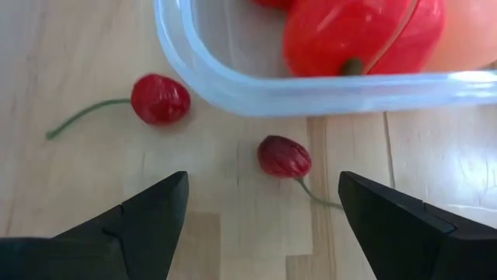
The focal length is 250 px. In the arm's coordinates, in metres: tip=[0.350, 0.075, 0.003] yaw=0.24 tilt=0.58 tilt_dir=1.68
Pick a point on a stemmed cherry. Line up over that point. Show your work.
Stemmed cherry: pixel (285, 156)
Spot straight below the gripper: (267, 183)
Gap right in the image ~ 0.005 m
Gap up in the image ~ 0.011 m
Image right, in the arm's axes = (cos(yaw), sin(yaw)) = (cos(0.24), sin(0.24)) = (0.971, 0.238)
Image up, in the arm's axes = (-sin(yaw), cos(yaw)) = (-0.238, 0.971)
Move = gap right * image right + gap up * image up = 0.005 * (0.971, 0.238) + 0.011 * (-0.238, 0.971) = (0.002, 0.012) m
Target = tip + move = (0.350, 0.075) + (0.002, 0.012) = (0.352, 0.087) m
Length of the move = sqrt(0.002**2 + 0.012**2) = 0.012 m
Lined up before the move (within 0.02 m)? 0.012 < 0.02, so yes
